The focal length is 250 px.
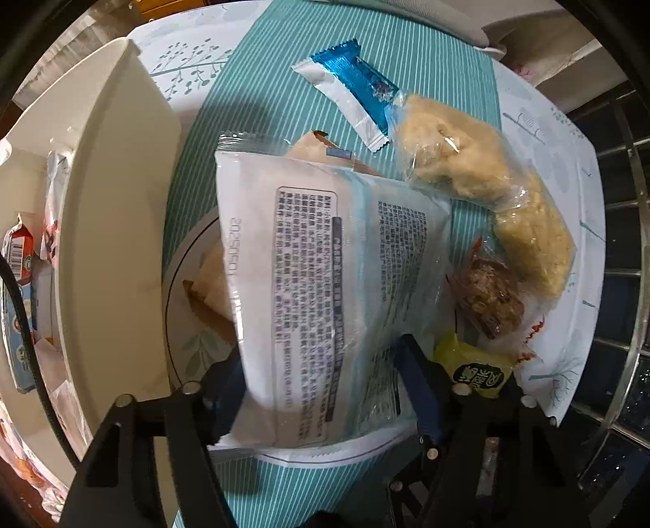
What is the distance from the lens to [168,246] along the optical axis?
0.144 m

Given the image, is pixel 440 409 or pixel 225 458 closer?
pixel 440 409

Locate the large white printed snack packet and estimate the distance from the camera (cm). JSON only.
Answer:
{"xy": [325, 276], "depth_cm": 8.3}

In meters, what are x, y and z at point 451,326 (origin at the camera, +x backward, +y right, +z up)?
(-0.155, 0.089, -0.035)

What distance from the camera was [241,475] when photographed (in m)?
0.155

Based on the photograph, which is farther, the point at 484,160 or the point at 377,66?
the point at 377,66

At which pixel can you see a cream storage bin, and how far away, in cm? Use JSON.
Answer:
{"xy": [114, 228], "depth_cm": 8.6}

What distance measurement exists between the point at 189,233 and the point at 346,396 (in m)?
0.133

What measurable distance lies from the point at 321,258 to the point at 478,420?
2.91 inches

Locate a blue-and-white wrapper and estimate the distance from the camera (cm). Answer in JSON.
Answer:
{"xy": [349, 94], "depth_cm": 12.8}

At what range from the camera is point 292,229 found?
78 mm

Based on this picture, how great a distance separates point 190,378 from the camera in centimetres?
14.9

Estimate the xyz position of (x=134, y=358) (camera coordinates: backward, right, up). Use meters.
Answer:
(-0.104, -0.106, -0.046)

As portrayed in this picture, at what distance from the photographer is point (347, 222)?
0.280 feet

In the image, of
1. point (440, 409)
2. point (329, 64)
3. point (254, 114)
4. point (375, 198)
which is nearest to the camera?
point (440, 409)

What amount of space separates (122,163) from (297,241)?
0.326 ft

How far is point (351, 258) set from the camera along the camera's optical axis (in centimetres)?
8.6

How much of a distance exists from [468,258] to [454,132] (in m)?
0.086

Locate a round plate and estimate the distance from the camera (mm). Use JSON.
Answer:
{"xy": [179, 284], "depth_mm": 146}

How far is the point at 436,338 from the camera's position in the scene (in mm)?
153

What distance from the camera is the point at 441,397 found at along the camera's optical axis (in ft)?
0.229
